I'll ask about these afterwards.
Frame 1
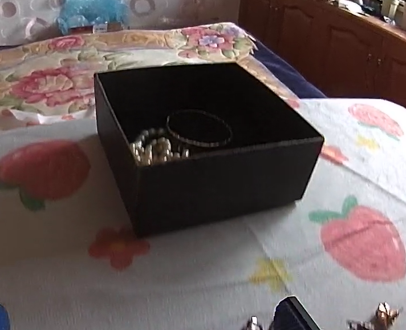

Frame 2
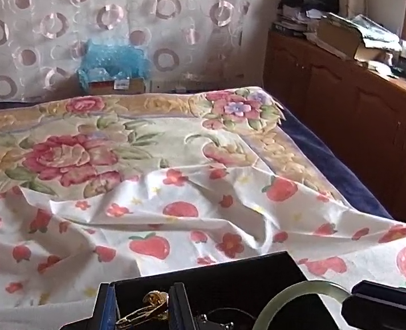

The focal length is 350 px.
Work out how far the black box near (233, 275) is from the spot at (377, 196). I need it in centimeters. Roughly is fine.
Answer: 151 cm
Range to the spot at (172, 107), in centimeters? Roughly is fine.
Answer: 126 cm
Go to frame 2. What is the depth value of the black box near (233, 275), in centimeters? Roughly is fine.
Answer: 23 cm
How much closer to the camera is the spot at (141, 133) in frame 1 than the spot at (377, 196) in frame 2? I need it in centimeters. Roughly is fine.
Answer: 122 cm
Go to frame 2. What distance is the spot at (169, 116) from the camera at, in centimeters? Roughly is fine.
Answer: 122 cm
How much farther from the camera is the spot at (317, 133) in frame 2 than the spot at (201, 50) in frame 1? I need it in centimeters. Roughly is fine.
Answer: 57 cm
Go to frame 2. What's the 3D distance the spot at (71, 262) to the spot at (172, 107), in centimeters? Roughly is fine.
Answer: 84 cm
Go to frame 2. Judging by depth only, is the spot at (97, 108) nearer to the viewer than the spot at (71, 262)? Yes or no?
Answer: No
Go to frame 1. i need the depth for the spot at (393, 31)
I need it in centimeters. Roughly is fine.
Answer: 132 cm
